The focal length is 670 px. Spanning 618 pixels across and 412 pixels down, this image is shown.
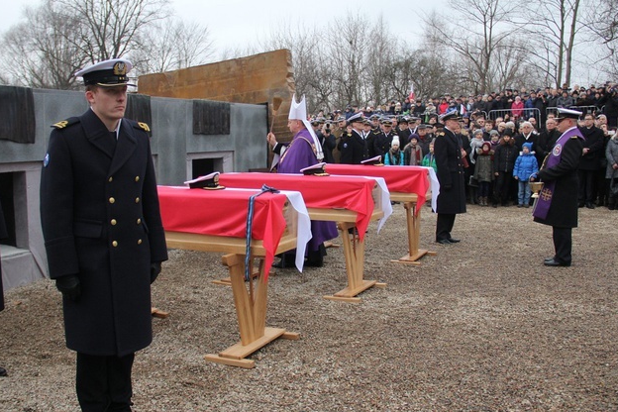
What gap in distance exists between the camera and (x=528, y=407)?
13.6 ft

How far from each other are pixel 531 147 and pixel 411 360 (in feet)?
34.7

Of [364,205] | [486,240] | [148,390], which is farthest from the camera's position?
[486,240]

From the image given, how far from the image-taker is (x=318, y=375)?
185 inches

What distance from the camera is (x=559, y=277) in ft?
25.8

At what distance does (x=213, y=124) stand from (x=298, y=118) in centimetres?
288

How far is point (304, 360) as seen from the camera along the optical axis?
5.03 metres

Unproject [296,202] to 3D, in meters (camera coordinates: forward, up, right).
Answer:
(5.41, 0.03, -0.10)

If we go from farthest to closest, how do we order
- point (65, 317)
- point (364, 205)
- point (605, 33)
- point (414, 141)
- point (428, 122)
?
point (605, 33) > point (428, 122) > point (414, 141) > point (364, 205) > point (65, 317)

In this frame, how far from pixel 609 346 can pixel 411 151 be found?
392 inches

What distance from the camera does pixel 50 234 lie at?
331cm

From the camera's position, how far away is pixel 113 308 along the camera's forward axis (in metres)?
3.45

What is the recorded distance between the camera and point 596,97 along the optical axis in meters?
17.3

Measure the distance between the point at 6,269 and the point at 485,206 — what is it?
10541 mm

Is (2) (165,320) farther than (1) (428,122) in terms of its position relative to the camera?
No

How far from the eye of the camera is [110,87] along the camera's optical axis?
3.46 m

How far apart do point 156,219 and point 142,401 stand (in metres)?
1.30

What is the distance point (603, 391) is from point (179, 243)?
3321mm

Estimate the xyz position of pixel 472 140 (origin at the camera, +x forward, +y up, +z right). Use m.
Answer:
(15.04, 1.47, 3.65)

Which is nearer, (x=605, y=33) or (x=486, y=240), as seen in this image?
(x=486, y=240)

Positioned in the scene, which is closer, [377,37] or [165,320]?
[165,320]

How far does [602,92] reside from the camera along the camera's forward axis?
56.2 feet

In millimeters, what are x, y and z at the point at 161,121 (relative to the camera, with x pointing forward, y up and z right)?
(9875, 1258, -2186)
